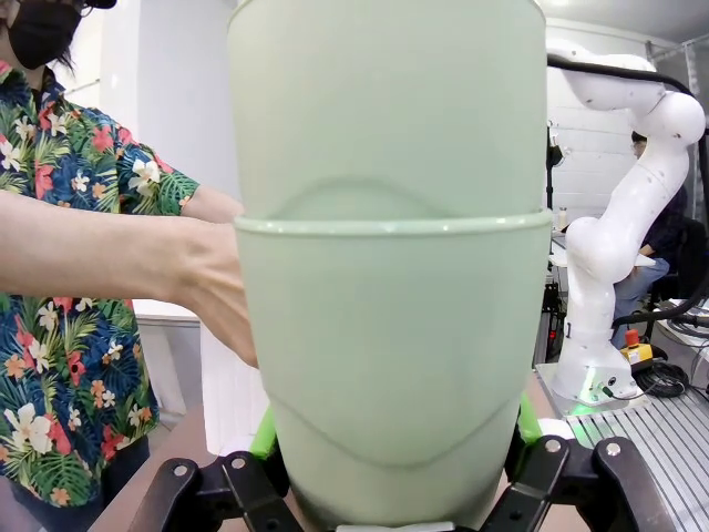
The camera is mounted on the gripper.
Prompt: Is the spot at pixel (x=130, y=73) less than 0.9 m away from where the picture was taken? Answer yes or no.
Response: no

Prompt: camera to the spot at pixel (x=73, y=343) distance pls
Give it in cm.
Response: 50.0 cm

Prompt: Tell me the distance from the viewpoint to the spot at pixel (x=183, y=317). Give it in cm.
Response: 115.0 cm

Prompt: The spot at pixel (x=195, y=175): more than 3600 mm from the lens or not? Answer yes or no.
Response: no

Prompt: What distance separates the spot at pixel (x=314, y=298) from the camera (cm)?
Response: 7.2 cm

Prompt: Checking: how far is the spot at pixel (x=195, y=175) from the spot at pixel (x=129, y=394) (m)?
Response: 1.974 m

